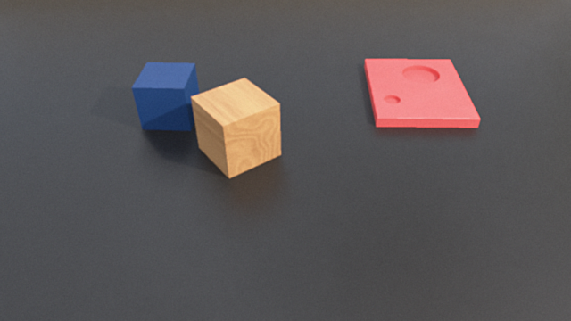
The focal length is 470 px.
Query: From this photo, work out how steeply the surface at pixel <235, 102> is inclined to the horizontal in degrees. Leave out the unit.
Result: 0
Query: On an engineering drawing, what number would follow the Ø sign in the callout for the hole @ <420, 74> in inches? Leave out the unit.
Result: 1.6
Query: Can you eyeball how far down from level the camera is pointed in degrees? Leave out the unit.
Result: 39
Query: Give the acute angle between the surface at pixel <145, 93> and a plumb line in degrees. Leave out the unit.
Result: 0
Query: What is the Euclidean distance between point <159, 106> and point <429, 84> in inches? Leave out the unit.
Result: 11.2
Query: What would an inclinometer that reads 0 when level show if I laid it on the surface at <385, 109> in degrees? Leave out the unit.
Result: 0
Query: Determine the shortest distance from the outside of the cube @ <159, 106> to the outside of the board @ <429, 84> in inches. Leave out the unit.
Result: 7.2
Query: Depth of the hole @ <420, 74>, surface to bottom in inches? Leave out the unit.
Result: 0.2
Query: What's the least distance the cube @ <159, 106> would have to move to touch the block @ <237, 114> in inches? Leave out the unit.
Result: 1.1
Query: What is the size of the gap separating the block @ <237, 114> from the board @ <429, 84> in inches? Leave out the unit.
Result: 4.1
